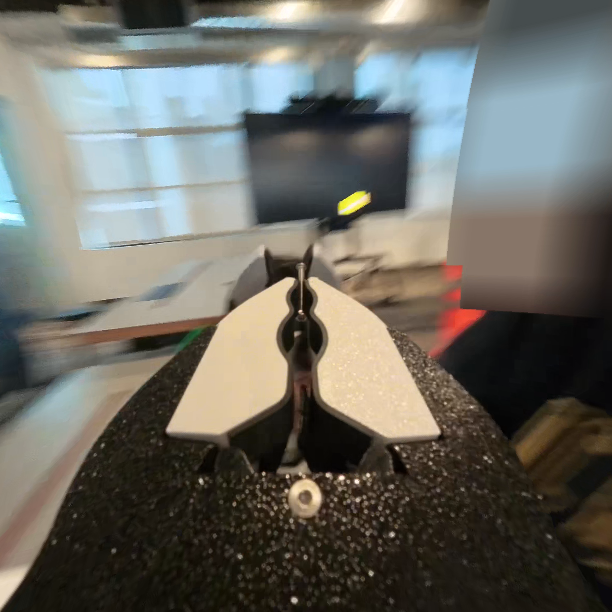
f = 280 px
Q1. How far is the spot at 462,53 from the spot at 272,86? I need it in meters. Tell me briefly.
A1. Roughly 2.65 m.

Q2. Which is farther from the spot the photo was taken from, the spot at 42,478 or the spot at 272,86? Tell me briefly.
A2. The spot at 272,86 is more distant.

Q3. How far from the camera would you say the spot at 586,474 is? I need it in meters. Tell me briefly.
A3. Approximately 0.19 m.

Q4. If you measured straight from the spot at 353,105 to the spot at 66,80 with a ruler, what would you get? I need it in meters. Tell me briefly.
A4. Roughly 3.40 m.

